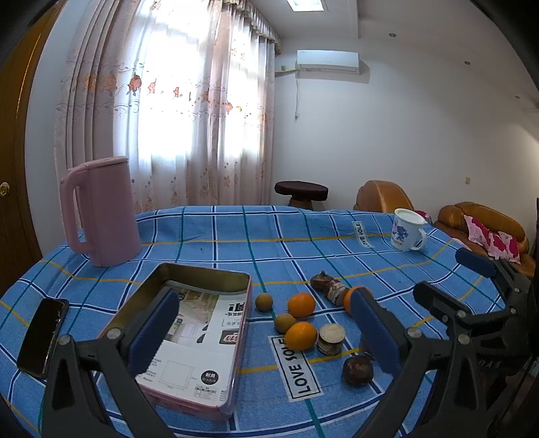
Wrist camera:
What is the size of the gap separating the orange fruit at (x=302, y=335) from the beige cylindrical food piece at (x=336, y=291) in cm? 8 cm
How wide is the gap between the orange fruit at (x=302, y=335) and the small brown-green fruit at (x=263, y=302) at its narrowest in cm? 6 cm
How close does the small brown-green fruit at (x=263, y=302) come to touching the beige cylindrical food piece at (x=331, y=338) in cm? 9 cm
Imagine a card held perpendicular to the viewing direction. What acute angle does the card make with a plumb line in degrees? 20 degrees
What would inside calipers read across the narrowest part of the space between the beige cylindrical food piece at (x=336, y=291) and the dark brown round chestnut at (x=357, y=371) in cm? 11 cm
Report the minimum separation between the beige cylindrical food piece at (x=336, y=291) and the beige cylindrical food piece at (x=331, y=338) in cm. 6 cm
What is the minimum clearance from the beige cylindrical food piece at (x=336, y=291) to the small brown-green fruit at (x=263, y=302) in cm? 9 cm
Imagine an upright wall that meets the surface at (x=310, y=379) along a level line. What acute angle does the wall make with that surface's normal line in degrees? 0 degrees
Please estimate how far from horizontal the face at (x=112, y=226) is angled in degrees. 85 degrees
